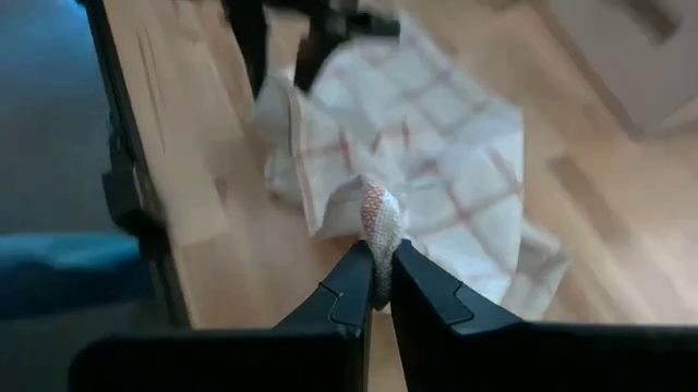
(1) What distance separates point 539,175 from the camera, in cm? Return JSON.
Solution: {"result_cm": 40.0}
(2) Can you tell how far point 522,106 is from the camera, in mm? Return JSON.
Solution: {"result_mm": 443}
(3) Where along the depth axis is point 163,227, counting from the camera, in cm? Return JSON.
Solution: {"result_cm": 31.3}
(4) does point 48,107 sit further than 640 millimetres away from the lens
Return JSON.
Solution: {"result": true}
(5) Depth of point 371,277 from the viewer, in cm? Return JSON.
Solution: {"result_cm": 7.8}
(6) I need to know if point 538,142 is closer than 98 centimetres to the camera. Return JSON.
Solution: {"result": true}
